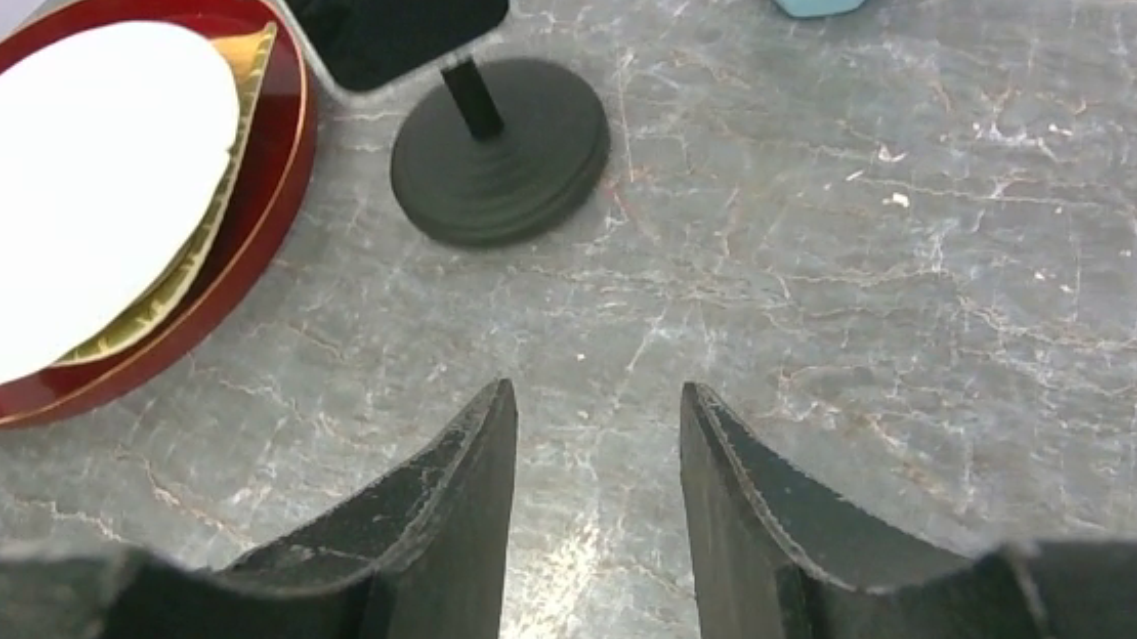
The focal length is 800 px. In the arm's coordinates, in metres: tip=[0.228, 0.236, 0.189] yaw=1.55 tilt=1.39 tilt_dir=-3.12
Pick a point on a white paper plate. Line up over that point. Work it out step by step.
White paper plate: pixel (95, 146)
Spot straight below the gripper: (711, 573)
Gap right in the picture ≈ -0.311 m
Gap up in the picture ≈ 0.226 m
Picture right, in the arm's axes = (cos(yaw), sin(yaw)) = (cos(1.55), sin(1.55)) = (0.021, 1.000)
Picture up, in the arm's axes = (-sin(yaw), cos(yaw)) = (-1.000, 0.021)
Move = gap right · picture right + gap up · picture up = -0.311 · (0.021, 1.000) + 0.226 · (-1.000, 0.021) = (-0.233, -0.306) m
Target = tip + move = (0.228, 0.236) + (-0.233, -0.306) = (-0.005, -0.070) m
Length of the move = √((-0.233)² + (-0.306)²) = 0.385 m
Lined up to begin with (within 0.02 m)? 0.385 ≥ 0.02, so no
